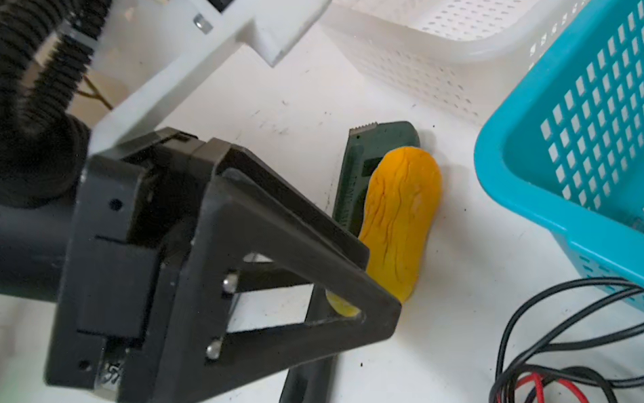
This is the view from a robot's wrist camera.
how far away is the spot at pixel <562, 271> from the camera in this shot
[cm] Leave out the unit.
=> 24
Does the spot at pixel <261, 30> sit beyond the 7 cm mark from the camera?
=> Yes.
Between the spot at pixel <426, 363> and the spot at pixel <534, 127>, which is nearer the lens?
=> spot at pixel <534, 127>
What's nearer the camera in this picture, the spot at pixel <44, 153> or the spot at pixel <336, 160>?
=> spot at pixel <44, 153>
Can you tell how far the spot at pixel <212, 323> is from the camera (cm)? Leave out the unit.
=> 15
